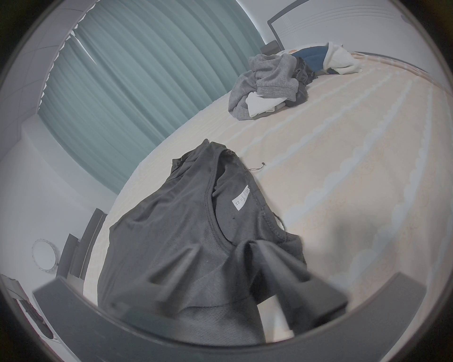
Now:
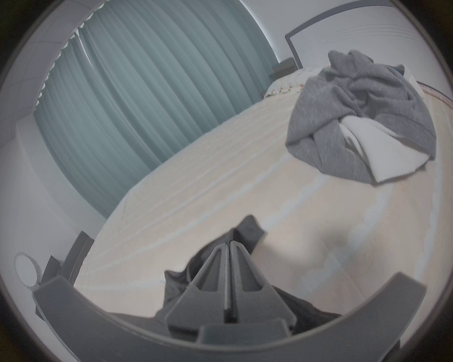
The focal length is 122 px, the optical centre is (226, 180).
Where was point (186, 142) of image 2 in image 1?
[185, 119]
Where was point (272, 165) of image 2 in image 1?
[223, 122]
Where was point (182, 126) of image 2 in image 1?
[181, 106]
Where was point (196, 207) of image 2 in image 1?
[188, 146]
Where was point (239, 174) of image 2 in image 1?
[210, 129]
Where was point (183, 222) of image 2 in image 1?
[182, 153]
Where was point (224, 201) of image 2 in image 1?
[200, 140]
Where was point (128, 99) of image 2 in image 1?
[132, 87]
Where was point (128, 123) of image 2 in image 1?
[134, 107]
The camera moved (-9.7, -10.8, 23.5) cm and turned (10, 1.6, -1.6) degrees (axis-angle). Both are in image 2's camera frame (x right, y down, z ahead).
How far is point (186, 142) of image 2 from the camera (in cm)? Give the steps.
In image 1: (185, 119)
Lens distortion: too large to triangulate
Depth ≈ 121.4 cm
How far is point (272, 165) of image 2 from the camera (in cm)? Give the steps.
In image 1: (223, 122)
Lens distortion: small
With the camera's turn undone = (223, 122) rotated by (-10, -1.6, 1.6) degrees = (221, 146)
Shift in x = 221 - 272 = -51 px
Pixels from centre = 221 - 226 = -5 px
Depth = (focal length * move right - pixels from centre * move ahead) / shift = (122 * (-9.7) - (-5) * 23.5) / (-51) = (-1183.4 - (-117.5)) / (-51) = -1065.9 / (-51) = 20.9 cm
